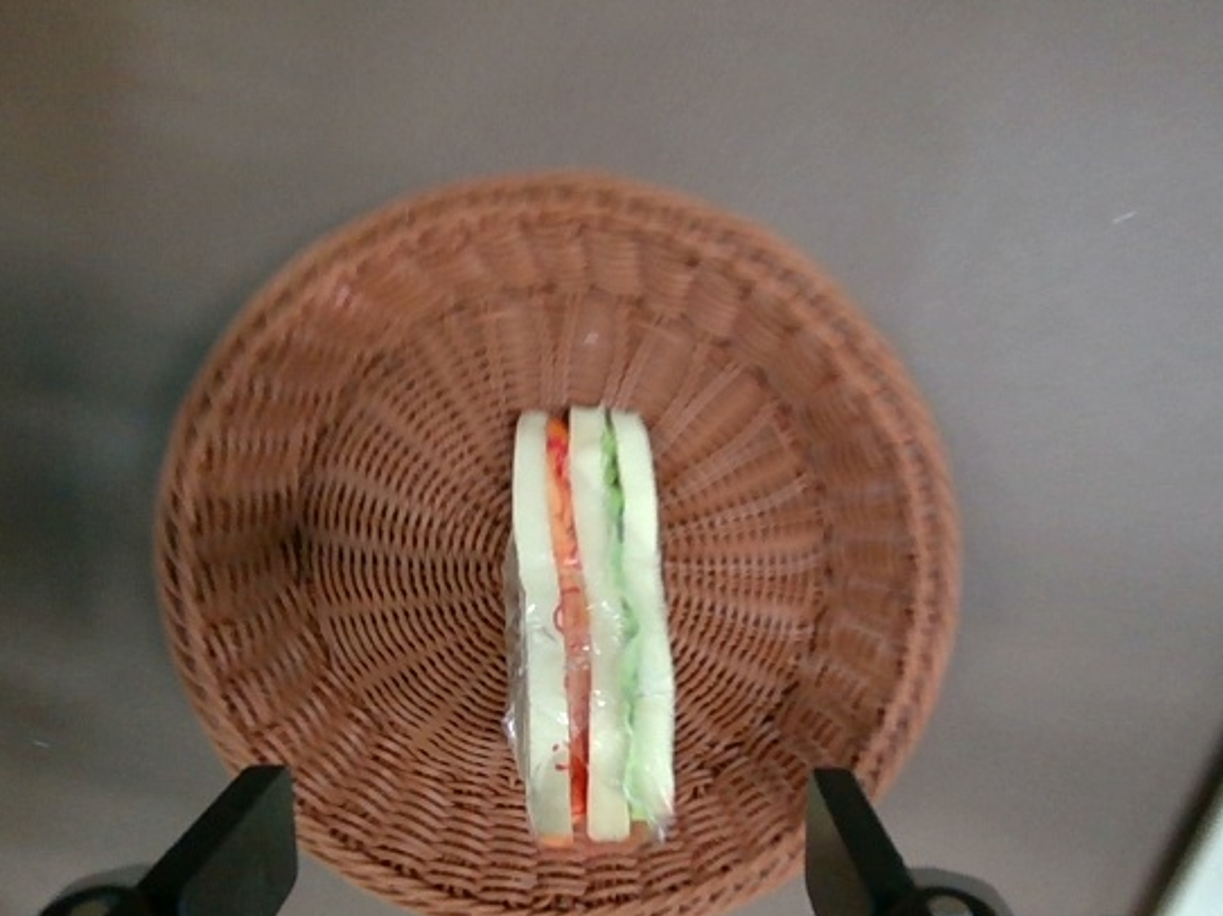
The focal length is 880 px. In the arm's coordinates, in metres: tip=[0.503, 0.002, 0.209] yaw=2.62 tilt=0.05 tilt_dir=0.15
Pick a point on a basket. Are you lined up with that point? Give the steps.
Basket: at (326, 538)
Spot straight below the gripper: (597, 587)
Offset right in the picture ≈ -0.118 m
Offset up in the picture ≈ -0.002 m
Picture right, in the arm's axes = (cos(yaw), sin(yaw)) = (cos(2.62), sin(2.62)) = (-0.867, 0.498)
Picture up, in the arm's axes = (-sin(yaw), cos(yaw)) = (-0.498, -0.867)
Move = offset right × picture right + offset up × picture up = -0.118 × (-0.867, 0.498) + (-0.002) × (-0.498, -0.867) = (0.103, -0.057) m
Goal = tip + move = (0.503, 0.002) + (0.103, -0.057) = (0.606, -0.055) m
Distance to move = √(0.103² + (-0.057)²) = 0.118 m
Lined up (within 0.02 m)? 0.118 ≥ 0.02, so no
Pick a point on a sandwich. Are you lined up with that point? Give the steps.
Sandwich: at (592, 628)
Spot straight below the gripper: (597, 587)
Offset right in the picture ≈ -0.001 m
Offset up in the picture ≈ -0.011 m
Picture right, in the arm's axes = (cos(yaw), sin(yaw)) = (cos(2.62), sin(2.62)) = (-0.867, 0.498)
Picture up, in the arm's axes = (-sin(yaw), cos(yaw)) = (-0.498, -0.867)
Move = offset right × picture right + offset up × picture up = -0.001 × (-0.867, 0.498) + (-0.011) × (-0.498, -0.867) = (0.006, 0.009) m
Goal = tip + move = (0.503, 0.002) + (0.006, 0.009) = (0.509, 0.011) m
Distance to move = √(0.006² + 0.009²) = 0.011 m
Lined up (within 0.02 m)? 0.011 < 0.02, so yes
